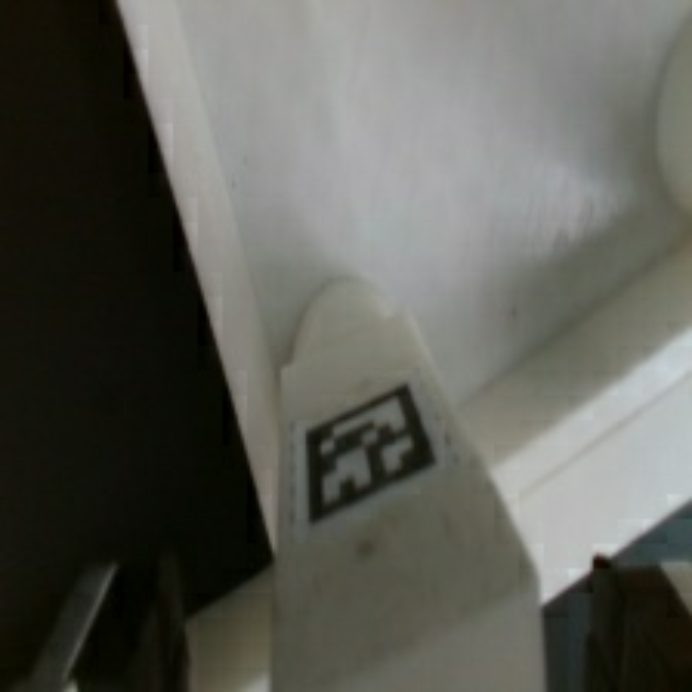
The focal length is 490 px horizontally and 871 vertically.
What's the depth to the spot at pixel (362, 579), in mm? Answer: 63 millimetres
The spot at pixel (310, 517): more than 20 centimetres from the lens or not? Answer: No
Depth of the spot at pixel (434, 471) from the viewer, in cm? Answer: 7.4 centimetres
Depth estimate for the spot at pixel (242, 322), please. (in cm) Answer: 11.9 centimetres
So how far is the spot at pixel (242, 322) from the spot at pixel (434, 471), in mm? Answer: 62 millimetres
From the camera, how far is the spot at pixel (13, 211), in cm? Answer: 12.7 centimetres
